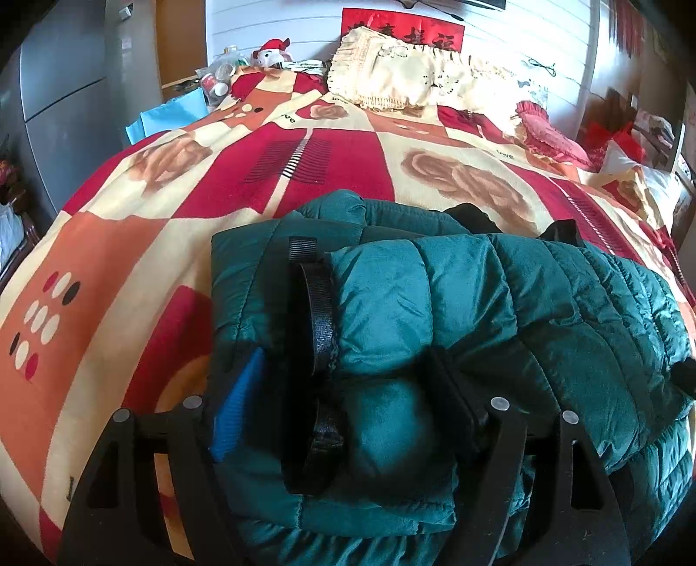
Prompt: the depth at the dark green puffer jacket seen at 500,305? (Unit: millimeters) No need to be exact.
Response: 104 millimeters.

Prompt: Compute the depth of the spot at 269,74 in camera coordinates. (Unit: millimeters) No need to be exact.
Response: 653 millimeters.

Prompt: Camera distance of the spot at 350,494? (Unit: millimeters) No need to be exact.
Response: 72 millimeters.

